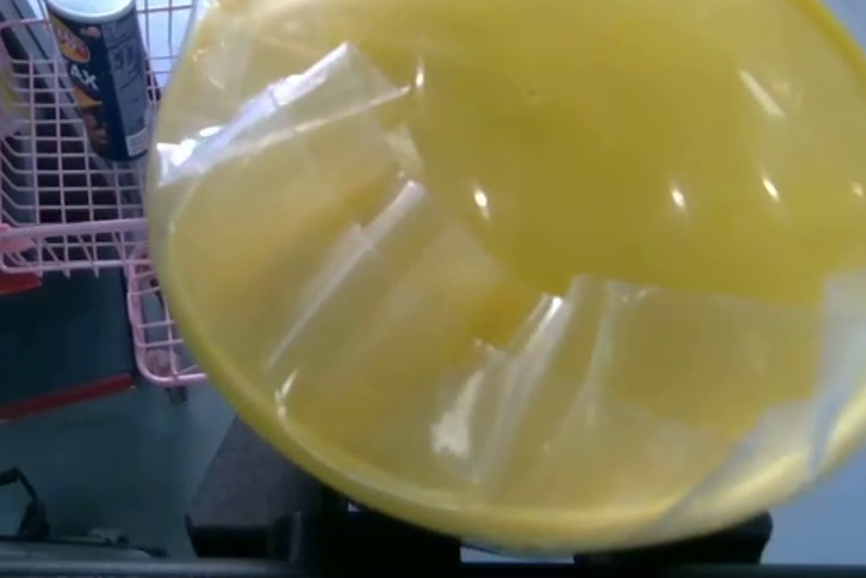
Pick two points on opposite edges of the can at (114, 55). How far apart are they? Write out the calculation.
Actual size ≈ 7.2 cm
Endpoints: (68, 70), (144, 46)
Size in pixels = √((144 - 68)² + (70 - 46)²) = 80 px
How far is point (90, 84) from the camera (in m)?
0.503
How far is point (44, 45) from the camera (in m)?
0.601
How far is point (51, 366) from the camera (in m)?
0.976
